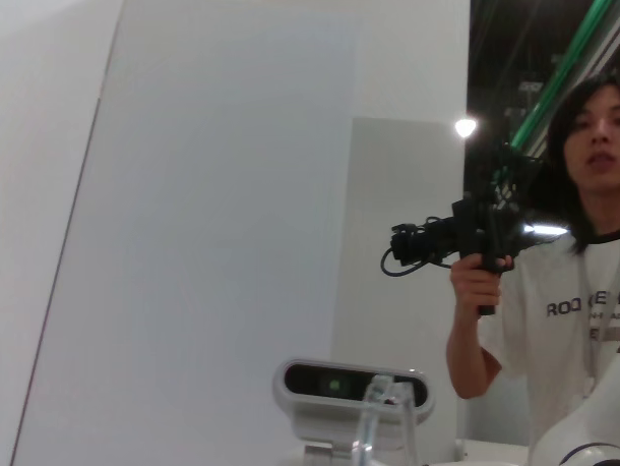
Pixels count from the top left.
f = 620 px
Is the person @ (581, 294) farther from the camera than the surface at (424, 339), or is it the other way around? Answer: surface at (424, 339)
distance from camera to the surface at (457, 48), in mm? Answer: 2122
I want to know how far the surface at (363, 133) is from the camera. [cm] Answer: 204
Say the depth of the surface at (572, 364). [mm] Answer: 1083
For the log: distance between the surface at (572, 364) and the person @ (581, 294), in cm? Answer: 12
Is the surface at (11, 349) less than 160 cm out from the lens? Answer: yes
